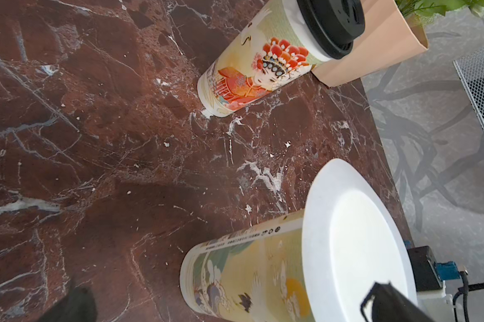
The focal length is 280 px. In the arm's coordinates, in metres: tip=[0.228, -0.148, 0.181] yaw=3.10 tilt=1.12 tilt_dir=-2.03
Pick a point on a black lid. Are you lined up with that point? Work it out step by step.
Black lid: pixel (328, 0)
Going straight down, the gripper lands at: (82, 303)
Offset right in the picture ≈ 0.086 m
Offset up in the picture ≈ 0.201 m
Picture right, in the arm's axes = (cos(yaw), sin(yaw)) = (cos(3.10), sin(3.10)) = (-0.999, 0.042)
Picture up, in the arm's axes = (-sin(yaw), cos(yaw)) = (-0.042, -0.999)
Move = offset right × picture right + offset up × picture up = 0.086 × (-0.999, 0.042) + 0.201 × (-0.042, -0.999) = (-0.094, -0.197) m
New position = tip + move = (0.228, -0.148) + (-0.094, -0.197) = (0.134, -0.345) m
Length of the move = √((-0.094)² + (-0.197)²) = 0.218 m
Lined up (within 0.02 m)? 0.218 ≥ 0.02, so no
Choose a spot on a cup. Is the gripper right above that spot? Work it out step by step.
Cup: pixel (303, 29)
Going straight down, the gripper lands at: (82, 303)
Offset right in the picture ≈ 0.087 m
Offset up in the picture ≈ 0.194 m
Picture right, in the arm's axes = (cos(yaw), sin(yaw)) = (cos(3.10), sin(3.10)) = (-0.999, 0.042)
Picture up, in the arm's axes = (-sin(yaw), cos(yaw)) = (-0.042, -0.999)
Move = offset right × picture right + offset up × picture up = 0.087 × (-0.999, 0.042) + 0.194 × (-0.042, -0.999) = (-0.095, -0.190) m
New position = tip + move = (0.228, -0.148) + (-0.095, -0.190) = (0.133, -0.338) m
Length of the move = √((-0.095)² + (-0.190)²) = 0.212 m
Lined up (within 0.02 m)? 0.212 ≥ 0.02, so no
